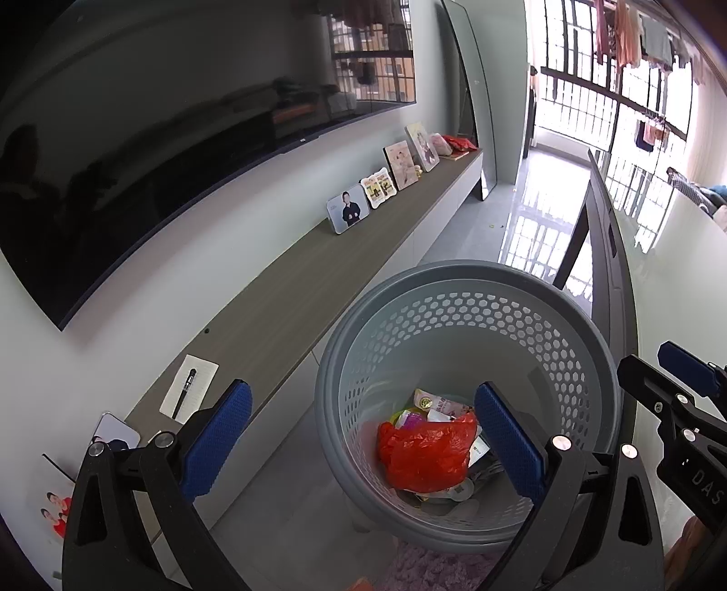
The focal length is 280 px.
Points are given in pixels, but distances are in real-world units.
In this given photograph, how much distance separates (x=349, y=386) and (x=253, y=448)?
0.484m

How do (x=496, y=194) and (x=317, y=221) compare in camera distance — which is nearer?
(x=317, y=221)

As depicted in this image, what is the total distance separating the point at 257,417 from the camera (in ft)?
1.753

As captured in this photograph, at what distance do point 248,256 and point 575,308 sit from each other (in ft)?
2.530

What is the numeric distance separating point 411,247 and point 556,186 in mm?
2066

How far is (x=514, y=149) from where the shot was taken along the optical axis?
1695 mm

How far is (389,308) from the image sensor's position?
0.275 meters

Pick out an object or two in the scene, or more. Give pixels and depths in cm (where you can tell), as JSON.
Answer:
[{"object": "purple rug", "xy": [436, 568]}, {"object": "large TV", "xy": [159, 114], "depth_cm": 31.9}, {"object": "long wooden TV console", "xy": [317, 272], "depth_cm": 77.8}, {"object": "crumpled red plastic bag", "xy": [425, 455], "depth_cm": 27.3}, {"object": "grey perforated trash basket", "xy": [455, 277], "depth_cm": 28.0}, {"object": "pen", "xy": [191, 376], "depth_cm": 58.2}]

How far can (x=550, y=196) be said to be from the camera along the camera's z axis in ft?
5.888

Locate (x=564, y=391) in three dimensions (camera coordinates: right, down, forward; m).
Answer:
(0.214, 0.094, 0.230)

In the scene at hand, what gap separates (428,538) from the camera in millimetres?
120

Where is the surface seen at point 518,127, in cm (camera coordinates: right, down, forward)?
(117.0, -132.6, 155.1)

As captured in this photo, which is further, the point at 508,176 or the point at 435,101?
the point at 508,176

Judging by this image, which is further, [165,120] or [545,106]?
[545,106]

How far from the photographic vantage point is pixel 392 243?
33.09 inches

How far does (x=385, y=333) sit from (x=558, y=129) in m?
3.876

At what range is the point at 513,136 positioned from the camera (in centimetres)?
162.2

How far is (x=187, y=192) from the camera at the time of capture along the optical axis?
0.448 meters
